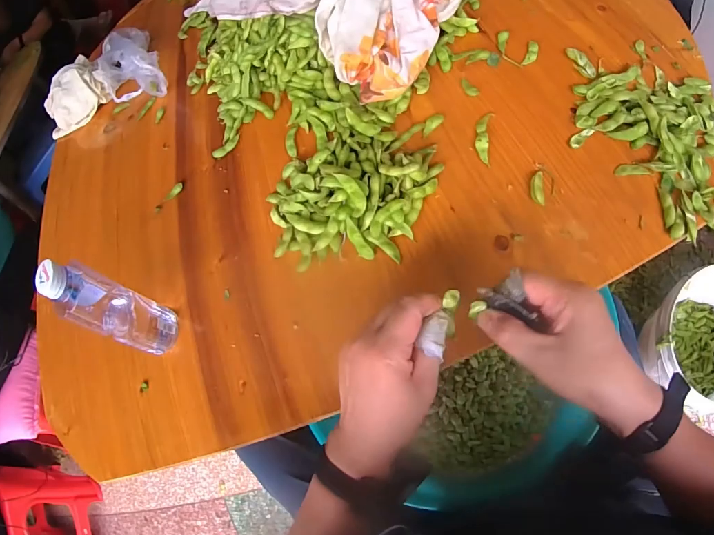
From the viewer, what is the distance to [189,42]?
70.2cm

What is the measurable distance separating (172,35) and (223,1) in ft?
1.030

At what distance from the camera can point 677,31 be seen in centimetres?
41.0

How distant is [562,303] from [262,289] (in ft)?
1.007

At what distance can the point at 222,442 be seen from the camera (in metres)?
0.405

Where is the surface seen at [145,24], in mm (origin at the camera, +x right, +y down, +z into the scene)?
(-574, -559, 843)

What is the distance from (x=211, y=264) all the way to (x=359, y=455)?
0.286 meters

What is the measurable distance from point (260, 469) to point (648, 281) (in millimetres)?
1139

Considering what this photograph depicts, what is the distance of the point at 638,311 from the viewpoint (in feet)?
3.282

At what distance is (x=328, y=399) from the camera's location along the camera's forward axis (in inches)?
15.36

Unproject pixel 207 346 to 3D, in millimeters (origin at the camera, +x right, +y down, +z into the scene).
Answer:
(-168, 88, 446)

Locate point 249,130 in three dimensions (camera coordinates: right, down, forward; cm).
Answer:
(-15.3, -17.8, 54.5)

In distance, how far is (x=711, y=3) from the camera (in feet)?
2.122

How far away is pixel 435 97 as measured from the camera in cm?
47.2

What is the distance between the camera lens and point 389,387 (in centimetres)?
28.7

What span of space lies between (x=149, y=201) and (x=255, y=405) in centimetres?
33.7

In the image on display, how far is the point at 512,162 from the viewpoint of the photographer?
0.413m
